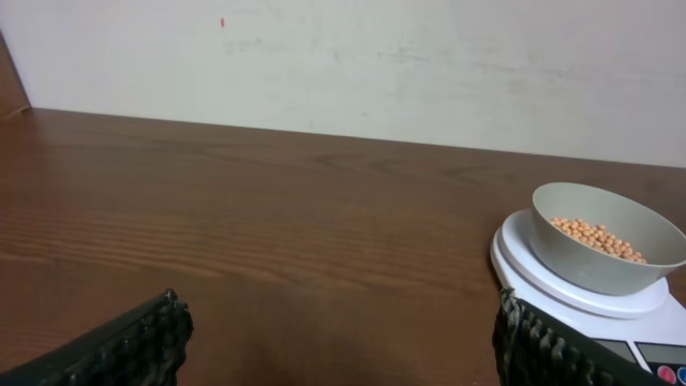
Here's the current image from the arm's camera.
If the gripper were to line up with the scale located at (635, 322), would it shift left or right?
Right.
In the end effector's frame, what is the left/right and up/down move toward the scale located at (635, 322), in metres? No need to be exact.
0.24 m right, then 0.15 m down.
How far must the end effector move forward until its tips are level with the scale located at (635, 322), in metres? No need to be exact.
Roughly 0.14 m.
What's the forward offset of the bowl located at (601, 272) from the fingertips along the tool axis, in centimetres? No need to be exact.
Roughly 14 cm.
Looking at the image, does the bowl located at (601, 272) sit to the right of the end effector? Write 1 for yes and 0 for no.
1
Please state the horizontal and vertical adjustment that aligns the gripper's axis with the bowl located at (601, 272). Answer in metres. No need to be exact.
0.19 m right, then 0.10 m down.
